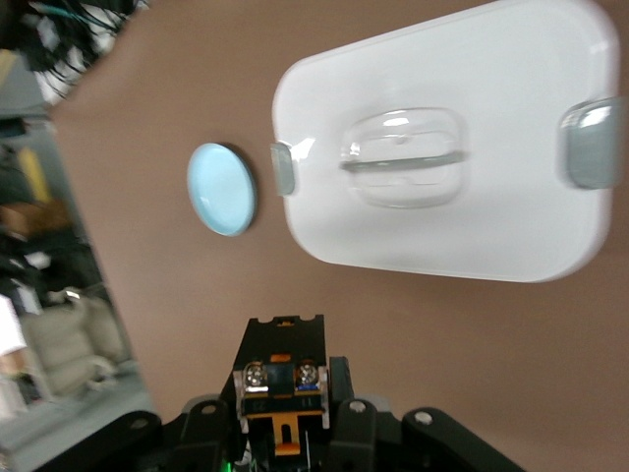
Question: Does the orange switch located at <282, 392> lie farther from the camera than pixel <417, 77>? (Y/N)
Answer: N

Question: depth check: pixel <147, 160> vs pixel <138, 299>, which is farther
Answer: Farther: pixel <138, 299>

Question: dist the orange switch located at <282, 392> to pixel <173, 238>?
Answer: It's about 90.0 centimeters.

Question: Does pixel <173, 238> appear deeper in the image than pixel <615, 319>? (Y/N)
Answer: Y

